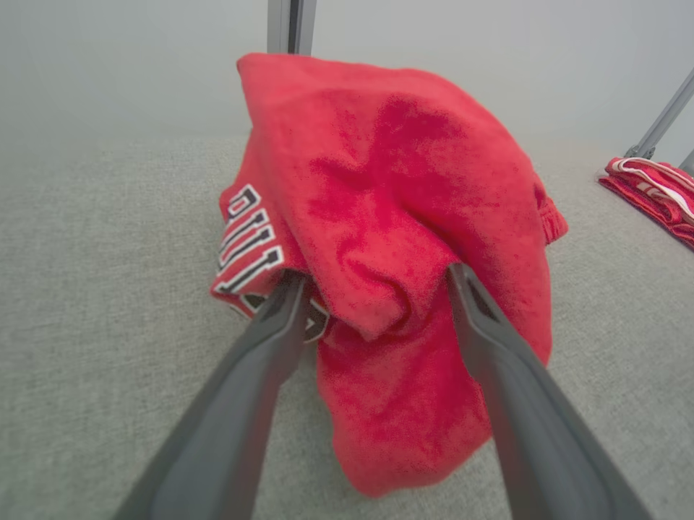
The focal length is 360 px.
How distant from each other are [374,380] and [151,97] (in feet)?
1.810

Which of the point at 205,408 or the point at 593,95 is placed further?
the point at 593,95

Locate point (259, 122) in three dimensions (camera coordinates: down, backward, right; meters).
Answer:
(-0.039, -0.103, -0.025)

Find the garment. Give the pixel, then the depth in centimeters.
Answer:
(392, 180), 10.4 centimeters

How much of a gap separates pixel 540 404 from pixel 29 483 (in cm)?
14.7

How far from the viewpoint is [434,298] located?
107mm

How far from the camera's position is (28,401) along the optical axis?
129mm

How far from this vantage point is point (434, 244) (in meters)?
0.103

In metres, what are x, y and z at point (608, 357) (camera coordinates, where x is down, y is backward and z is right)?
(0.053, -0.176, 0.141)

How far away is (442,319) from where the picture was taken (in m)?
0.109

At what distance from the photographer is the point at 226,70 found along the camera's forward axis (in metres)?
0.512

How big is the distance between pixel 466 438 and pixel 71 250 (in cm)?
19.2

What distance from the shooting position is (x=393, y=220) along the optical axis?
0.104 m

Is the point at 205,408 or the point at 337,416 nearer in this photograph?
the point at 205,408

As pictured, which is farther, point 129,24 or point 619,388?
point 129,24

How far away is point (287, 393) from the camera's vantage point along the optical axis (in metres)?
0.141

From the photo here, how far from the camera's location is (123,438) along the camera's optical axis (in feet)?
0.412

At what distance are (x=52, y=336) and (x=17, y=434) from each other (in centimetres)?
3.7
